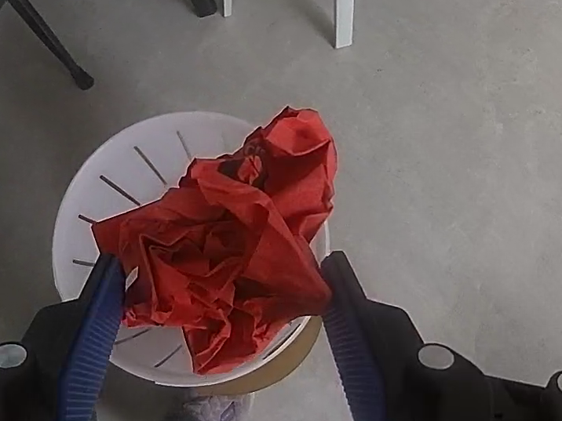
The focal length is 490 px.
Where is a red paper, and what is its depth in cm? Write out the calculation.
Position in the image: (222, 259)
Opposite edges: (189, 167), (287, 321)
Size in pixels = √((287 − 189)² + (321 − 167)²) = 183 px
Real size ≈ 4.7 cm
Distance = focal length × real size / size in pixels = 490 × 4.7 / 183 = 12.6 cm
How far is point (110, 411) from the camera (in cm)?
84.4
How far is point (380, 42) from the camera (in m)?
1.013
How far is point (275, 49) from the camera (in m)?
1.043
